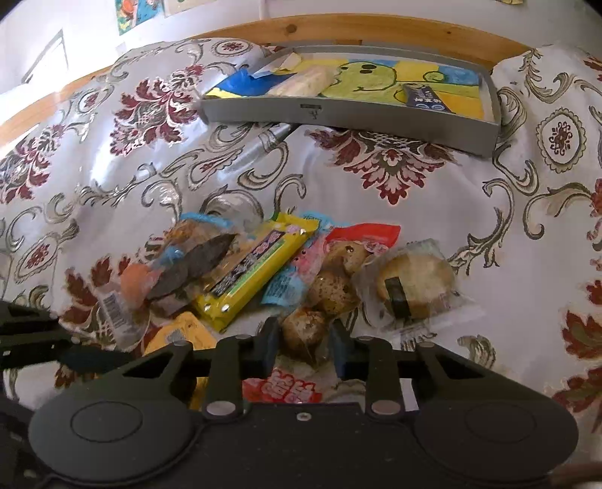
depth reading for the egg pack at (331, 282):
14.6 centimetres.
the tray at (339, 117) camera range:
24.6 centimetres.
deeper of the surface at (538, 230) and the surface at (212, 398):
The surface at (538, 230).
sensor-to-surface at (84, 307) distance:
18.8 centimetres.
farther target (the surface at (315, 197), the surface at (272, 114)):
The surface at (272, 114).
